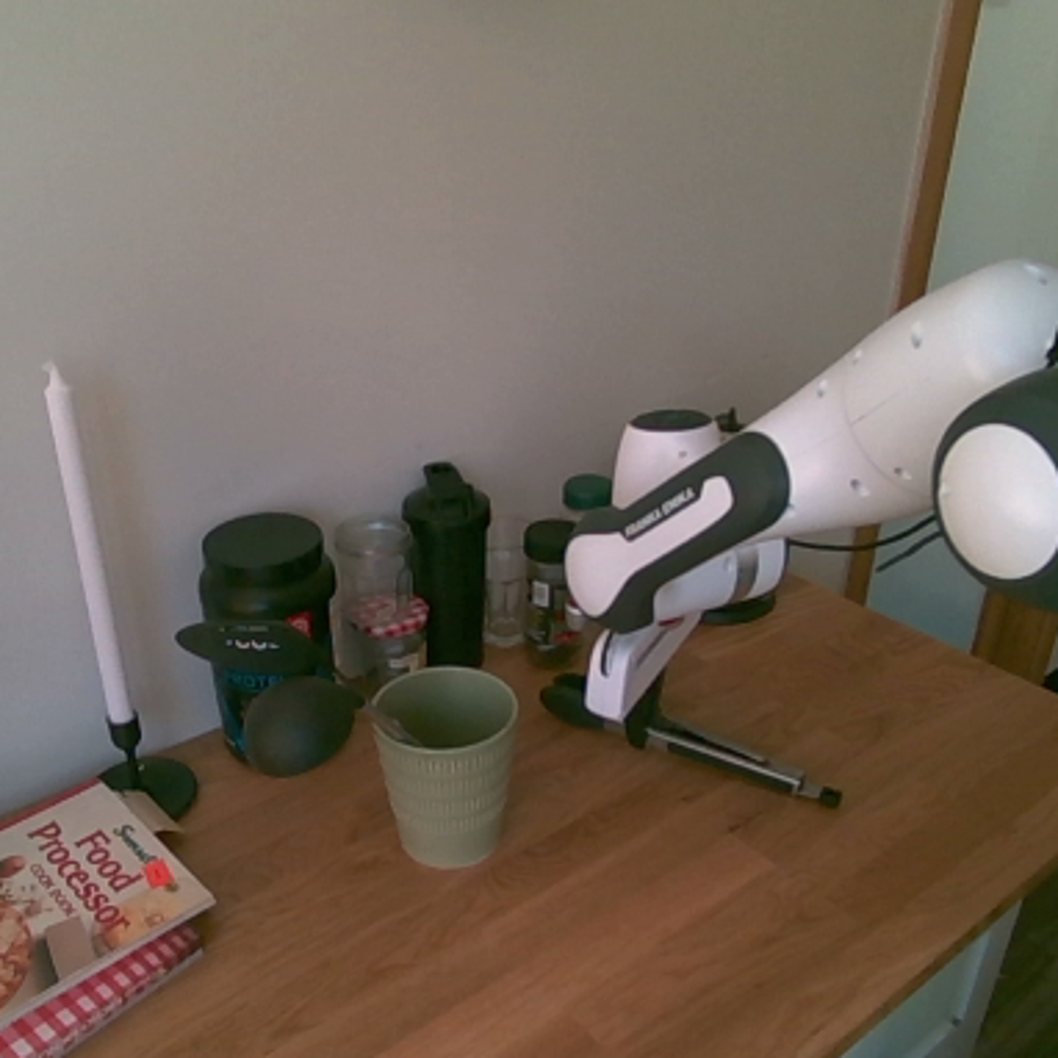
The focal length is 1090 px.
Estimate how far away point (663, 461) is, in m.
0.885
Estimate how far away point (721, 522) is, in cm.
69.8
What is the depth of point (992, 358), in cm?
53.5
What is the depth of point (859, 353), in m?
0.623
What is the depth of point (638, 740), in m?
1.078
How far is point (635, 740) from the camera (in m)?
1.080
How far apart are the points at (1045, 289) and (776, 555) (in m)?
0.333
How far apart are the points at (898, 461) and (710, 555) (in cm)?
15.2
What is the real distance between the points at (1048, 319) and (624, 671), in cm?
47.7
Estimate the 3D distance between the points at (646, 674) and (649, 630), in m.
0.050
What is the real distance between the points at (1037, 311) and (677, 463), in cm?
36.6
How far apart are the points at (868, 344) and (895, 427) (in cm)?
5.9
